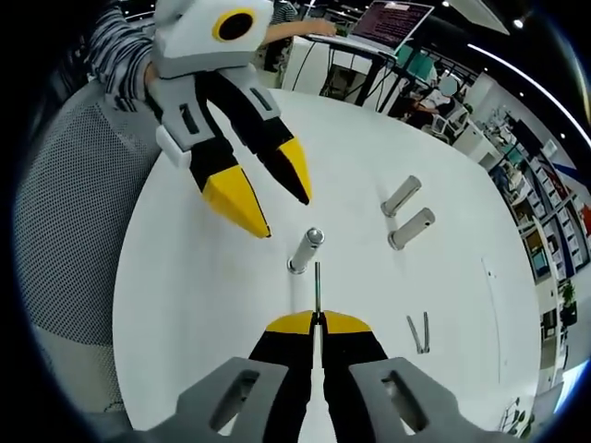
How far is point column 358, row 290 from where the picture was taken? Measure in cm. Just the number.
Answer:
18.7
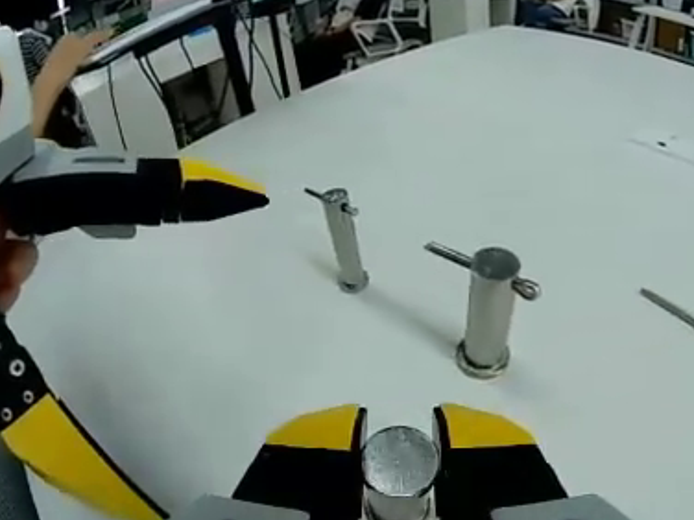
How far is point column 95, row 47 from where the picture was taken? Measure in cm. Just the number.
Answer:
35.8
